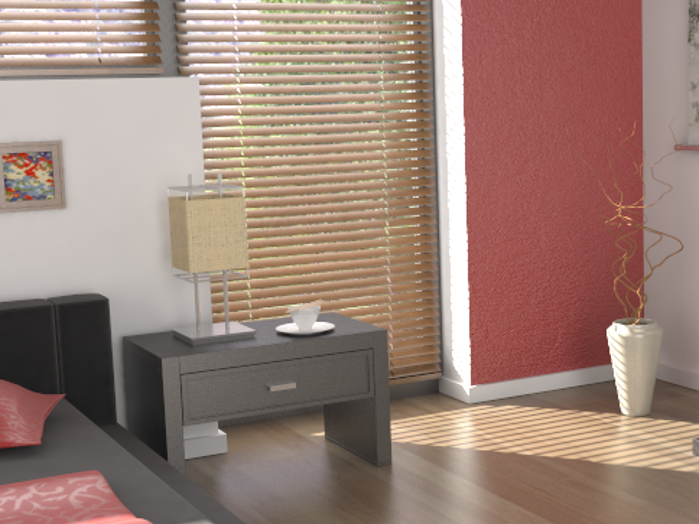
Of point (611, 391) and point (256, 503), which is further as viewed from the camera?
point (611, 391)

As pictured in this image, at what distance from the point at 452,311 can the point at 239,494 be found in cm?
133

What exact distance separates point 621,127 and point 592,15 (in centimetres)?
44

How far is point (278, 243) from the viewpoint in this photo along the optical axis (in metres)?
4.49

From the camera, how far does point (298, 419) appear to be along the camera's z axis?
4.56 metres

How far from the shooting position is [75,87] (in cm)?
387

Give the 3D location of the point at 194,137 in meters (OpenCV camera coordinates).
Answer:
(-0.48, -0.39, 4.04)

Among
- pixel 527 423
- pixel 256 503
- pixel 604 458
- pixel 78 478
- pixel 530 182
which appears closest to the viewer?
pixel 78 478

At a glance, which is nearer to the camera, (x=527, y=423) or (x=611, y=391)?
(x=527, y=423)

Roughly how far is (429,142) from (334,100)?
415mm

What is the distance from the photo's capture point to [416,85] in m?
4.66

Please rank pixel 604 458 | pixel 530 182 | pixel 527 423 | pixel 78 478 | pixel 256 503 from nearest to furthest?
pixel 78 478
pixel 256 503
pixel 604 458
pixel 527 423
pixel 530 182

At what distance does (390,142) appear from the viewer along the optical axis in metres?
4.66

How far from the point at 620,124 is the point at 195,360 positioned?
2055mm

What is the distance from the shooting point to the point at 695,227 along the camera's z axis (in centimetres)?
466

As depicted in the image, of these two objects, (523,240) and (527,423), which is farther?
(523,240)

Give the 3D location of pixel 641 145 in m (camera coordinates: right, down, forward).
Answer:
(1.13, -0.45, 4.90)

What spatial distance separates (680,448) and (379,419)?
3.15 feet

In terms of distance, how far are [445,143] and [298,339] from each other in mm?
1228

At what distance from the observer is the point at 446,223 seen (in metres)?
4.73

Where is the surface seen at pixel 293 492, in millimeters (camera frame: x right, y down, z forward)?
(-158, 666, 3712)

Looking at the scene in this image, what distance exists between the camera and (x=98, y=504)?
8.53ft

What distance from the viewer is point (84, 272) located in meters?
3.94
